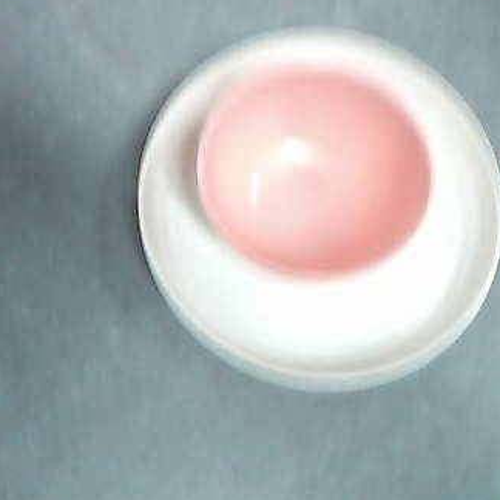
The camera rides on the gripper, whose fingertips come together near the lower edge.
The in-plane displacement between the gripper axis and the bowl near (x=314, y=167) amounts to 33 mm right and 13 mm up.
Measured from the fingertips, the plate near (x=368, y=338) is 273 mm away.
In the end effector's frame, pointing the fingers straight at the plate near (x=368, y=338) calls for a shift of 61 mm right and 74 mm down.
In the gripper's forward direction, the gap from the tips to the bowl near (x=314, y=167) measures 306 mm.
